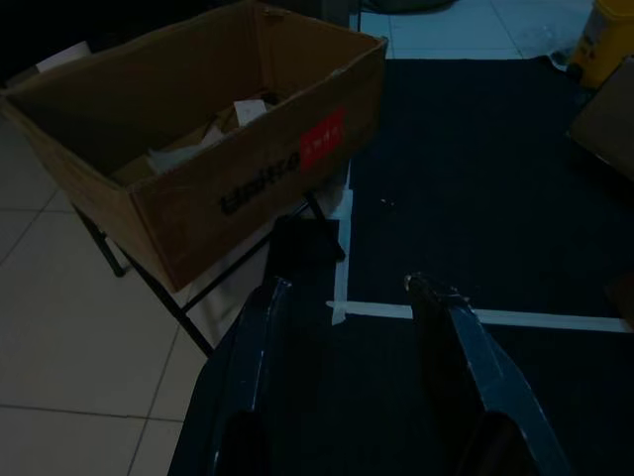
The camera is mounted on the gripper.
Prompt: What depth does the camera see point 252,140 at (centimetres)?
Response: About 48.3 cm

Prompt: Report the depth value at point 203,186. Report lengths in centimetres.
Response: About 46.0 cm

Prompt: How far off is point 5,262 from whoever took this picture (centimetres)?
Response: About 111.4 cm

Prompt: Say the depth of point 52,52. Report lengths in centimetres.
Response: About 65.1 cm

